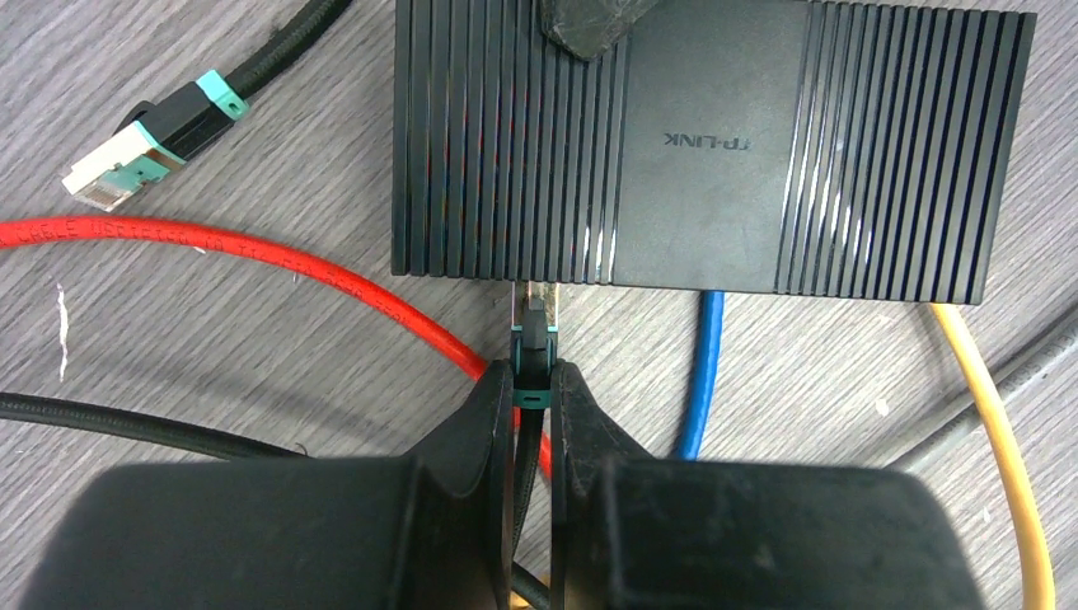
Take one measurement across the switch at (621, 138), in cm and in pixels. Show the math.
True size ≈ 14.0 cm
Edge pixels: (394, 126), (1009, 159)
Size in the image = √((1009 - 394)² + (159 - 126)²) = 616 px
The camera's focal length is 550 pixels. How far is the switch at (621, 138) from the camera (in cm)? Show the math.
Distance from the camera = focal length × true size / size in the image = 550 × 14.0 / 616 = 12.5 cm
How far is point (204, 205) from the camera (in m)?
0.14
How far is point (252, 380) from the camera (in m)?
0.15
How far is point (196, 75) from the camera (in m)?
0.14
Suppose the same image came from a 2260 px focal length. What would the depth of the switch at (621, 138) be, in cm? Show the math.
Distance from the camera = focal length × true size / size in the image = 2260 × 14.0 / 616 = 51.4 cm
